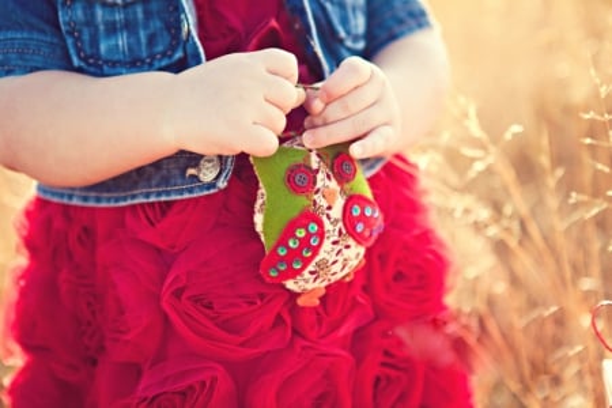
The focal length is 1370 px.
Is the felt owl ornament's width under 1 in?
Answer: no
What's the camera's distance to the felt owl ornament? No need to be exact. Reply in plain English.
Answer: Close to 33 in.
